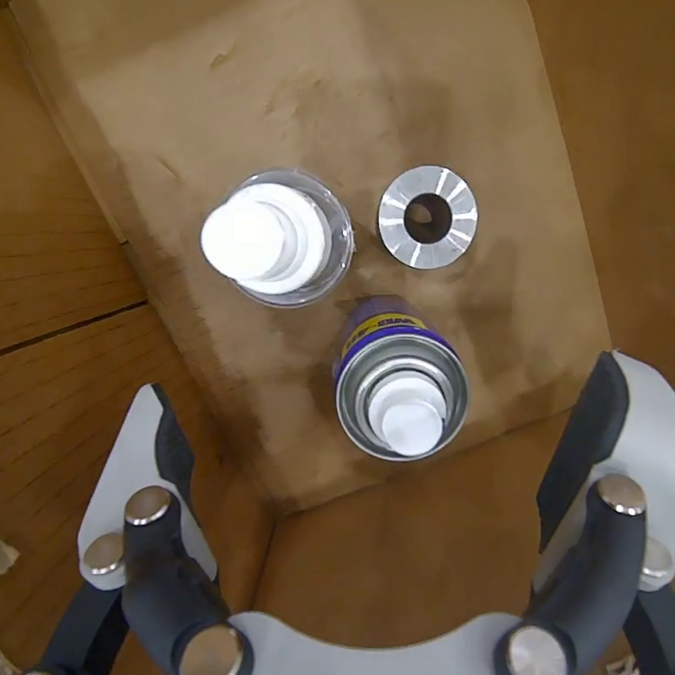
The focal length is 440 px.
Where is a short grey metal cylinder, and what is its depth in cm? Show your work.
Location: (429, 192)
Endpoints: (427, 165), (427, 268)
Size in pixels = 268 - 165 = 103 px
Real size ~ 4.2 cm
Distance from the camera = focal length * real size / size in pixels = 440 * 4.2 / 103 = 17.9 cm
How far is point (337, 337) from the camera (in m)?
0.23
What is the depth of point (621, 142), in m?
0.17
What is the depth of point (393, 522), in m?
0.23
